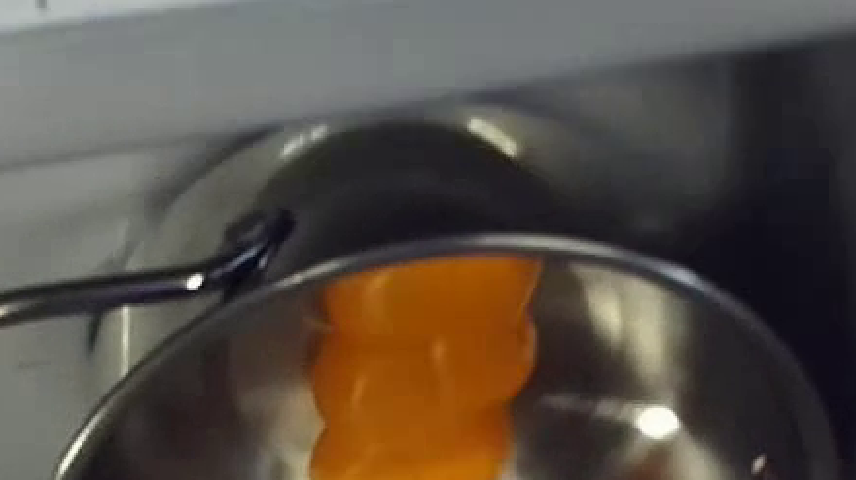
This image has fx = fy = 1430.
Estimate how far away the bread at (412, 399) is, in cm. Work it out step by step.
Physical size ≈ 3.3 cm
Opposite edges: (312, 393), (512, 406)
Apparent size = √((512 − 312)² + (406 − 393)²) = 200 px
Depth = focal length × physical size ÷ apparent size = 1430 × 3.3 ÷ 200 = 23.6 cm
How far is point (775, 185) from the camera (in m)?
0.222
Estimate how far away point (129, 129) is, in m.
0.166
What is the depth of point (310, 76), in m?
0.166
